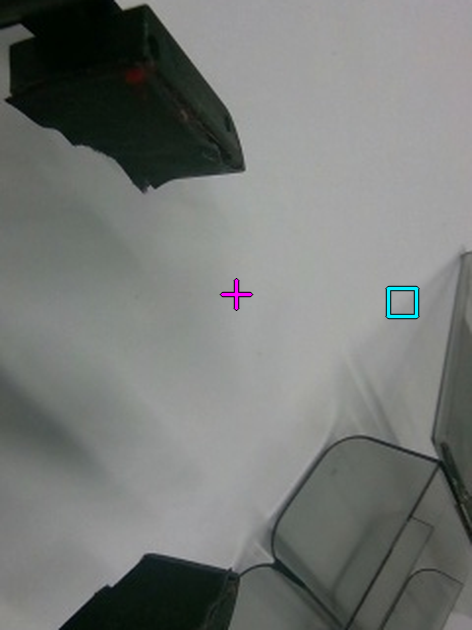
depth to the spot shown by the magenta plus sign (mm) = 142
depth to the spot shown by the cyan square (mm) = 199
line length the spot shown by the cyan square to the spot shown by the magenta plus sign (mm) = 97
